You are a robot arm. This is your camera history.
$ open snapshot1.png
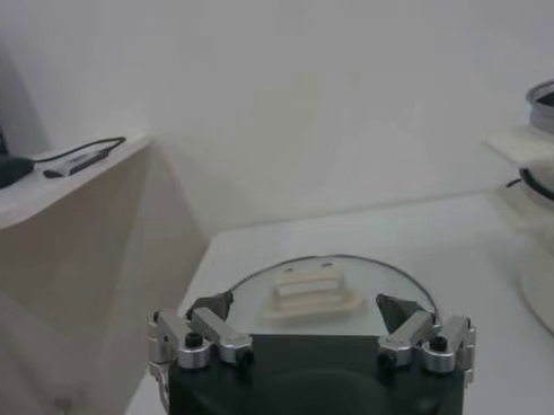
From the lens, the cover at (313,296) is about 40.8 centimeters away.
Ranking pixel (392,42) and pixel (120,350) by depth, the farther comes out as pixel (120,350).
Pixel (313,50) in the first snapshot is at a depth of 58.5 centimeters.
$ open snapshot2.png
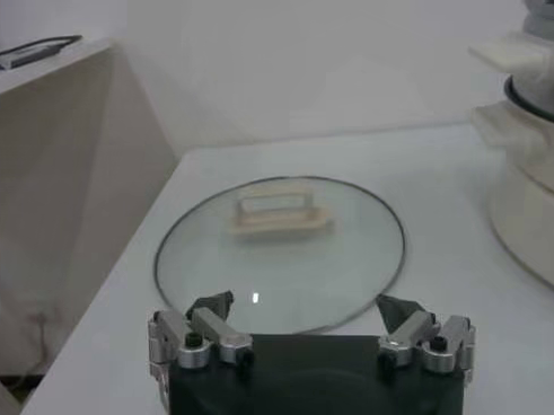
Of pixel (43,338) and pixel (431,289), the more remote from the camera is pixel (43,338).
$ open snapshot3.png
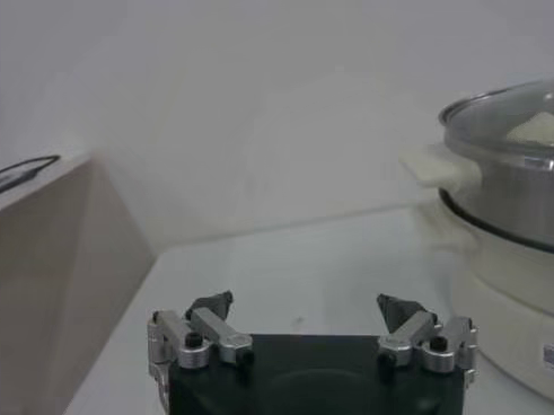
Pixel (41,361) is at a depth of 82.0 centimeters.
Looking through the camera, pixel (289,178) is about 65.1 centimeters away.
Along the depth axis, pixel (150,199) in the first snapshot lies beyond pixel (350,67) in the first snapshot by 12.7 centimeters.
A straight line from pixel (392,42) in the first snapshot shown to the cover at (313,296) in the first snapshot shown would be 41.1 centimeters long.
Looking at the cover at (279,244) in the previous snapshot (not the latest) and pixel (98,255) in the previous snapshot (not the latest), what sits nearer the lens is the cover at (279,244) in the previous snapshot (not the latest).
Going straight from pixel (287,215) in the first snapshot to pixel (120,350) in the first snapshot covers 52.3 centimeters.
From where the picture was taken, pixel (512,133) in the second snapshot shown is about 28.1 centimeters away.
